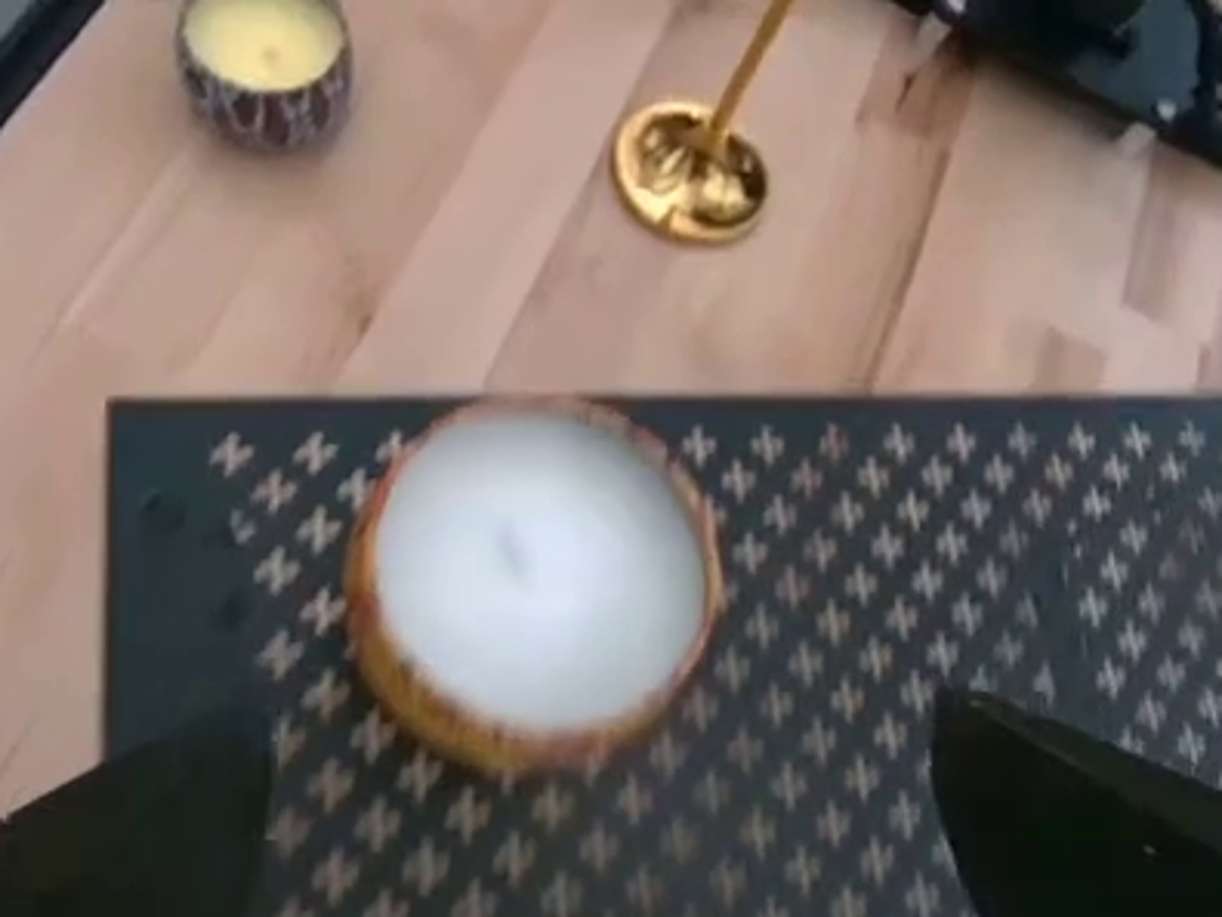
Operator: Find the distance between the candle stick holder at (692,180) and the camera. Measure in cm. Answer in a sentence.
Robot: In camera coordinates, the candle stick holder at (692,180) has a depth of 39.7 centimeters.
Operator: Which is closer to where the photo was taken from, the white tealight at (541,588) or the patterned cup at (260,47)? Answer in a sentence.
Robot: In this photo, of the white tealight at (541,588) and the patterned cup at (260,47), the one closer to the camera is the white tealight.
Operator: Can I get the width of the white tealight at (541,588), in cm? Answer in a sentence.
Robot: The estimated width of the white tealight at (541,588) is 5.5 centimeters.
